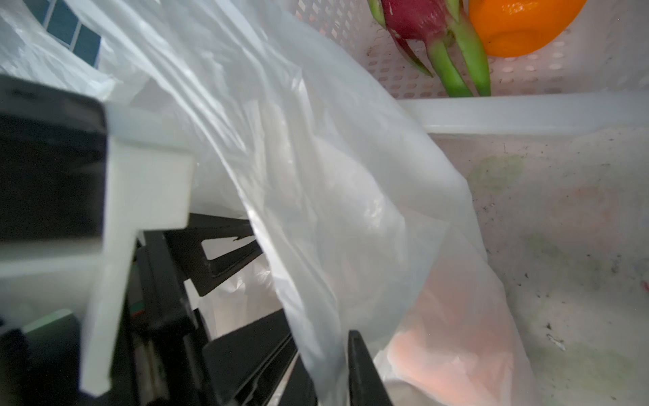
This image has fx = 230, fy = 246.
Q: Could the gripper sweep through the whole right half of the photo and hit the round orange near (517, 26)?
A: Yes.
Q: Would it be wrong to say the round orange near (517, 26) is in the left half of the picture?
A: Yes.
